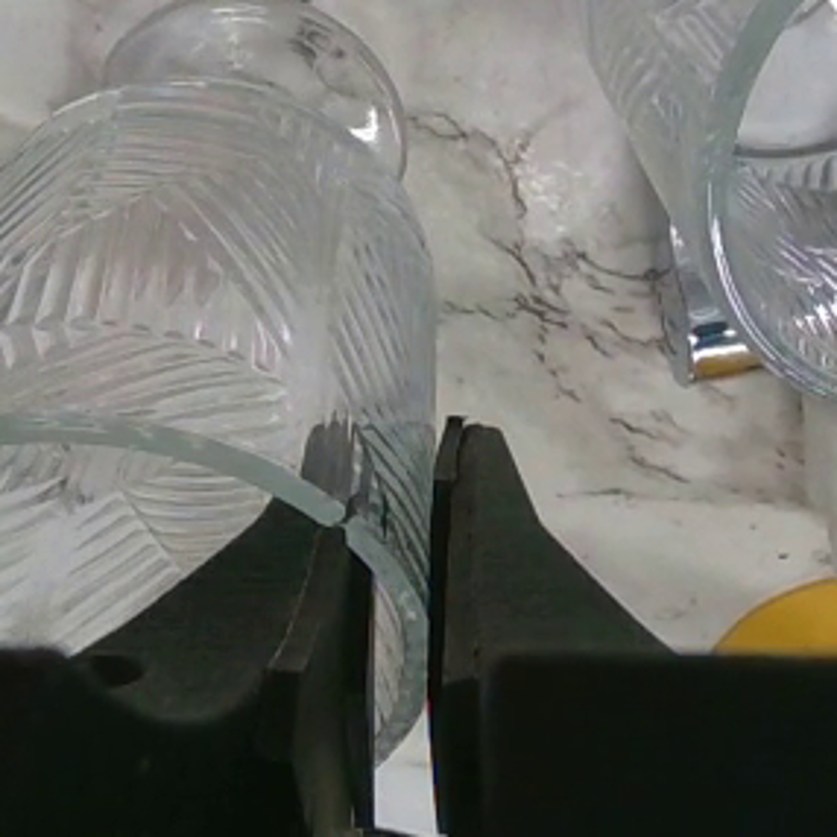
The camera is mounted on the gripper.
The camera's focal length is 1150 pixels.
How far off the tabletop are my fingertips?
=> approx. 9.6cm
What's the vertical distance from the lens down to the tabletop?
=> approx. 21.1cm
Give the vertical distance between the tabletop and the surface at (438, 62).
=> approx. 0.0cm
